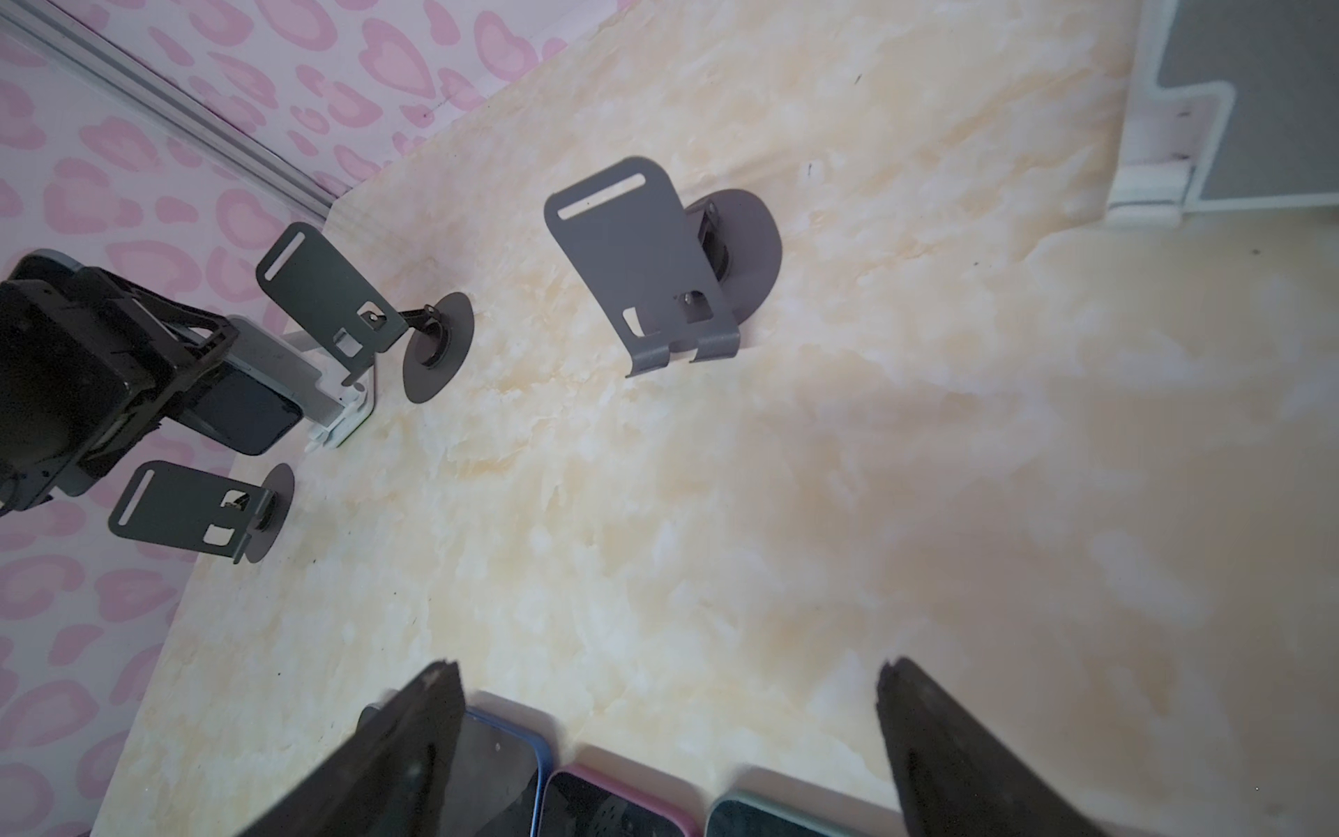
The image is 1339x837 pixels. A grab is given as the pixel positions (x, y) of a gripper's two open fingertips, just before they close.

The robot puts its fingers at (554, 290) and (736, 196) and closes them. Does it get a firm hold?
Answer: Yes

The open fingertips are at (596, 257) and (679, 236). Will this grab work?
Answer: No

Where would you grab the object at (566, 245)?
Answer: [[563, 283], [720, 223]]

